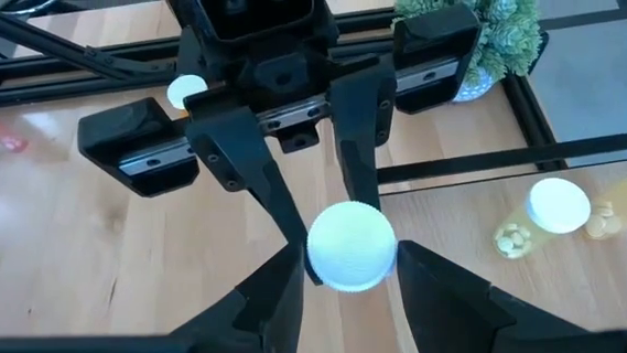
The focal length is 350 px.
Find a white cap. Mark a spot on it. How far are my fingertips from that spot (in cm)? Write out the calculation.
Where the fingertips would meet: at (356, 255), depth ≈ 10.9 cm
White cap: at (350, 245), depth ≈ 10.6 cm
Forward = object depth − fingertip depth = 10.6 − 10.9 = -0.3 cm
Right of the fingertips ≈ -0.2 cm
Down from the fingertips ≈ -0.4 cm
Distance = √(forward² + right² + down²) = √((-0.3)² + (-0.2)² + (-0.4)²) = 0.5 cm
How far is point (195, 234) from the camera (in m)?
0.400
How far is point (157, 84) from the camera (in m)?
0.503
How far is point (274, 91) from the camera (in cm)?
17.3
